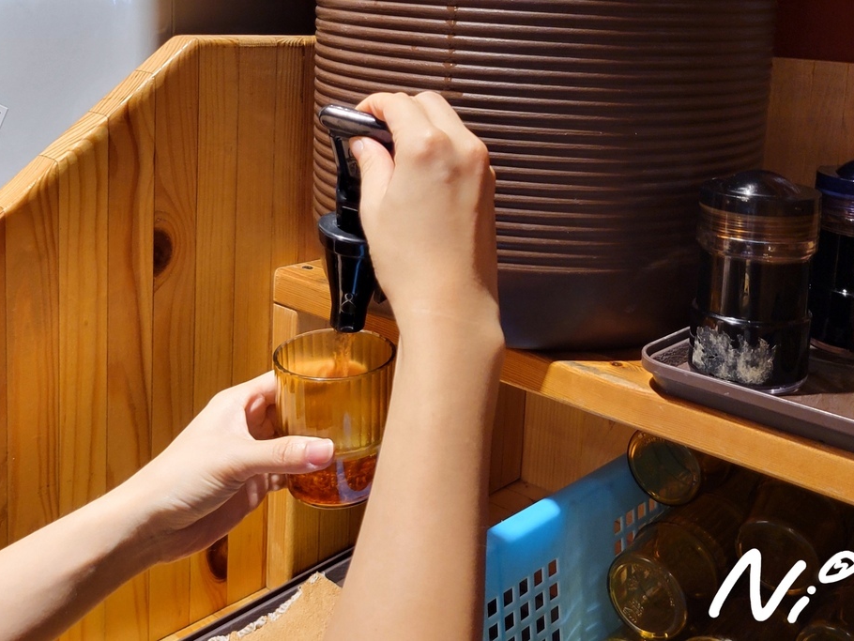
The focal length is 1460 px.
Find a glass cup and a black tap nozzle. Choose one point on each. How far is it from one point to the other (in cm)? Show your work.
Glass cup: at (335, 408), depth ≈ 81.2 cm
Black tap nozzle: at (349, 221), depth ≈ 79.2 cm
Difference in the image plane ≈ 10.4 cm
Depth difference = 81.2 - 79.2 = 2.0 cm
Straight-line distance = √(difference in the image plane² + depth difference²) = √(10.4² + 2.0²) = 10.6 cm
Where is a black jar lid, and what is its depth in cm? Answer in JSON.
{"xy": [759, 195], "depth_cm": 78.5}
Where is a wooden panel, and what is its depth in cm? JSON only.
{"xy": [215, 273], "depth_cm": 102.6}
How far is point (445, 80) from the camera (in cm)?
83.6
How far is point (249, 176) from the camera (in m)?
1.023
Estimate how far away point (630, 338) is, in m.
0.873
